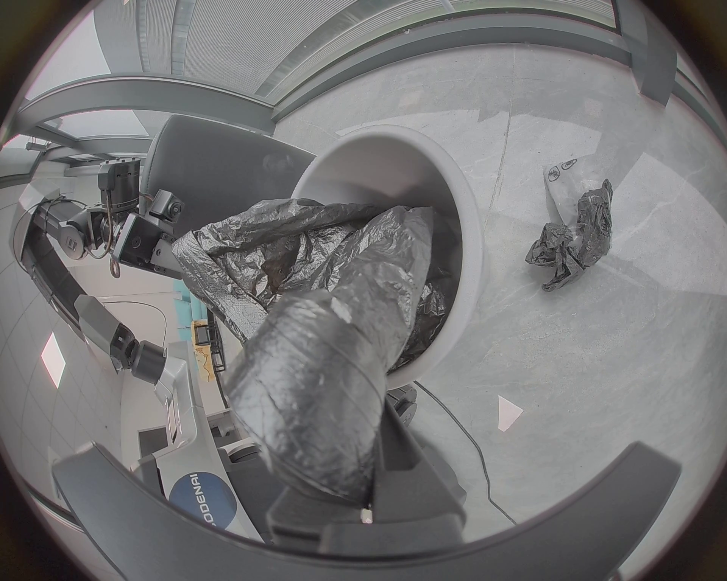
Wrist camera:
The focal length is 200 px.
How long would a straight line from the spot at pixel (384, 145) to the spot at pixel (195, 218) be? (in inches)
13.8 in

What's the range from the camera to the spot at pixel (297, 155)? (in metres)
0.368 m

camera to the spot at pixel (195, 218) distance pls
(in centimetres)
27.2 cm

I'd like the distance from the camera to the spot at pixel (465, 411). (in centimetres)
30.5 cm

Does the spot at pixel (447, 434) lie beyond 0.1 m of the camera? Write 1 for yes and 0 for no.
1

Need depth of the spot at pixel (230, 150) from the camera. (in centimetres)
26.6 cm

